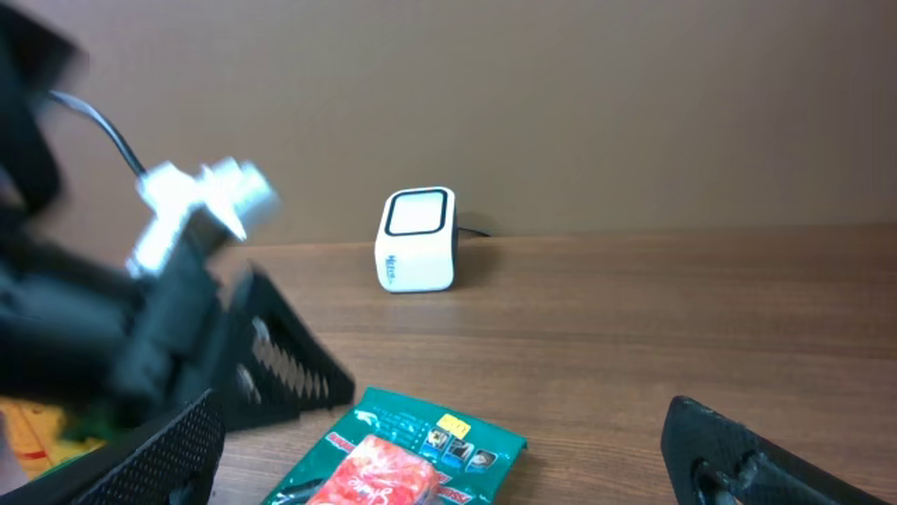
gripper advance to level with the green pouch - 14 cm.
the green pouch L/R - Right.
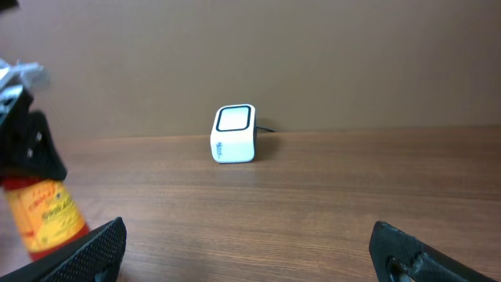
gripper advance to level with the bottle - 14 cm.
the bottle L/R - Left.
